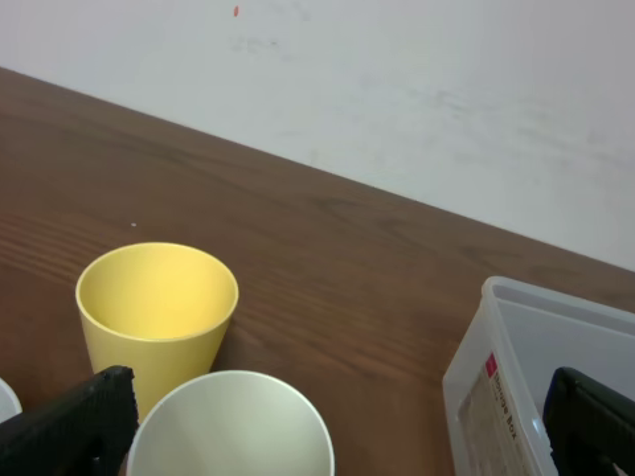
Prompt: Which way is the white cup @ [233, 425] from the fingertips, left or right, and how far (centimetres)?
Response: Left: 5.2 cm

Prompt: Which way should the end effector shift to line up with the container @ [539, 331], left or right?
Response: Right

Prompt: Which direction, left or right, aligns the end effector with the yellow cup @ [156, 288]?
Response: Left

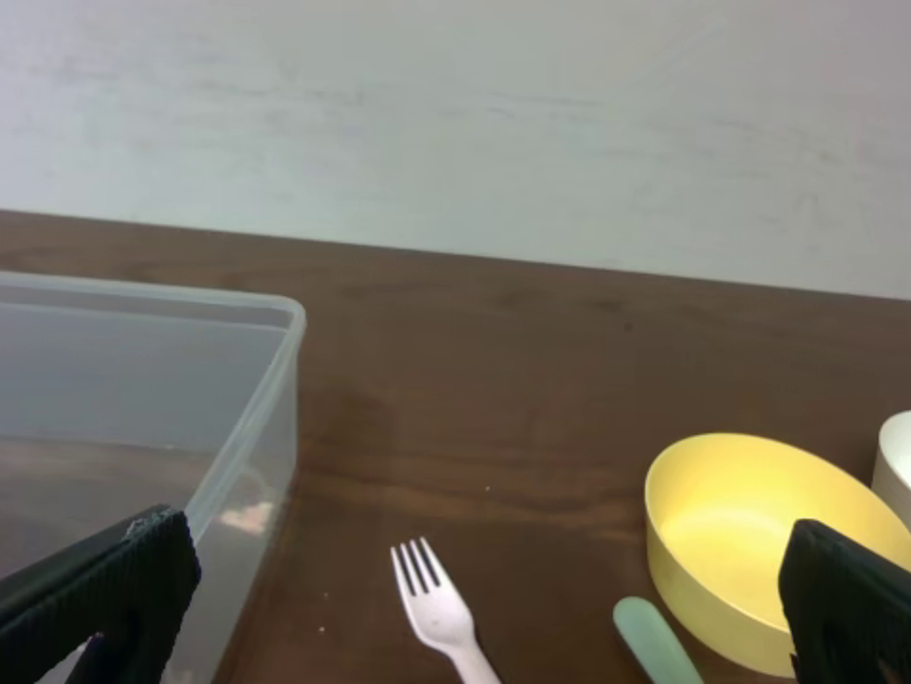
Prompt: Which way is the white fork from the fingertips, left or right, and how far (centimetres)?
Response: Left: 1.8 cm

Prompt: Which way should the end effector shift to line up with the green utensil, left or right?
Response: Right

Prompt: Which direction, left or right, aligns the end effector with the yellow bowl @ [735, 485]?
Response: Right

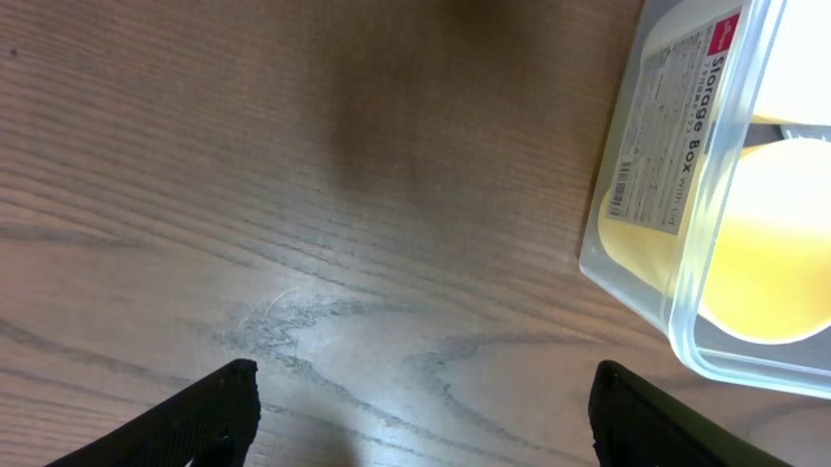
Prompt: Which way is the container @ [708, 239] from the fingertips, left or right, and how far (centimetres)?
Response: Right: 9.3 cm

